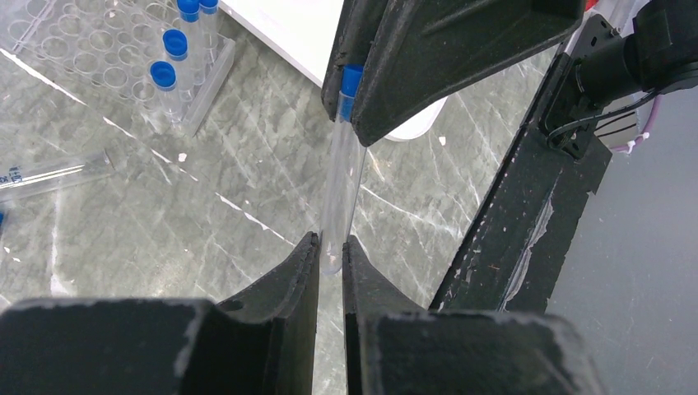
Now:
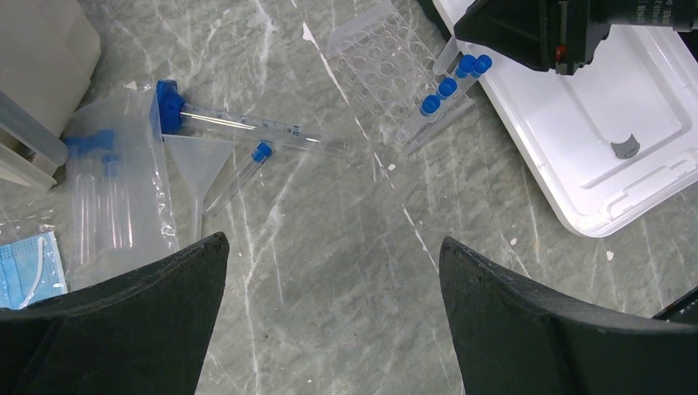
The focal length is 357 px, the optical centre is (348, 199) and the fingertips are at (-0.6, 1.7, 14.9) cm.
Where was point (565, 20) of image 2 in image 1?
out of view
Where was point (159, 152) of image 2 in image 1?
out of view
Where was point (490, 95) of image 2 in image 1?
[245, 24]
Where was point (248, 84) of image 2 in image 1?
out of view
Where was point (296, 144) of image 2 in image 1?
[37, 188]
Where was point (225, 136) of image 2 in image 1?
out of view
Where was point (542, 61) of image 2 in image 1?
out of view
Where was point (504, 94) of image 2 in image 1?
[260, 16]
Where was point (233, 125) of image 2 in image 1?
out of view
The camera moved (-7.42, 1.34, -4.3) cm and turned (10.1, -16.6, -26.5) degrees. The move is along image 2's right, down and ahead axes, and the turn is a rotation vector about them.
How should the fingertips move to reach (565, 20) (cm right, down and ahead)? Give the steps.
Match in image 1: out of view, so can't triangulate
Estimated depth ≈ 19.0 cm
Right of the camera ≈ 11.8 cm
Down from the camera ≈ -9.7 cm
From the fingertips = (right, down, depth) - fingertips = (11.8, -9.7, 19.0) - (-0.6, 1.7, 14.9) = (12.4, -11.4, 4.1) cm
Would closing now pinch that exact spot? no
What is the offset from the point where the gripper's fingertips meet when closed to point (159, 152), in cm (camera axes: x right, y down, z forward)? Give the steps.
Match in image 1: out of view, so can't triangulate
Estimated depth ≈ 30.3 cm
Right of the camera ≈ -16.2 cm
Down from the camera ≈ -4.0 cm
From the fingertips = (right, down, depth) - fingertips = (-16.2, -4.0, 30.3) - (-0.6, 1.7, 14.9) = (-15.6, -5.7, 15.4) cm
Would closing now pinch that exact spot? no
